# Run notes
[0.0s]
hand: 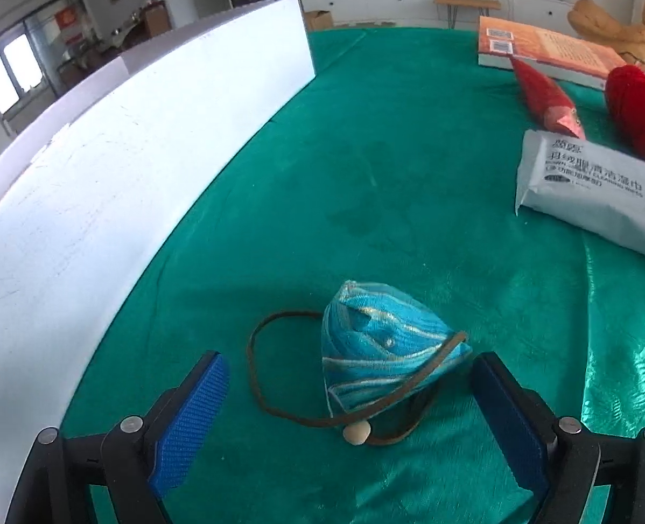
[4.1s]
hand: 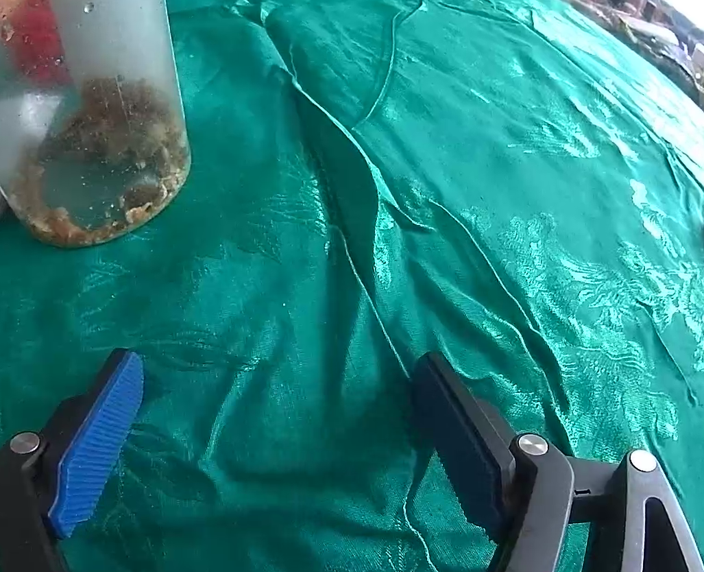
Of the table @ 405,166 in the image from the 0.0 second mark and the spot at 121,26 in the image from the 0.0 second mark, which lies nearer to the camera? table @ 405,166 in the image from the 0.0 second mark
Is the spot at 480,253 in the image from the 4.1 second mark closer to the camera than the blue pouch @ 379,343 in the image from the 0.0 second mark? no
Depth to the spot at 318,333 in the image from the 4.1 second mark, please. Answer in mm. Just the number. 123
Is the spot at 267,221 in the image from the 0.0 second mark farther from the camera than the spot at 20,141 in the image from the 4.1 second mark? yes
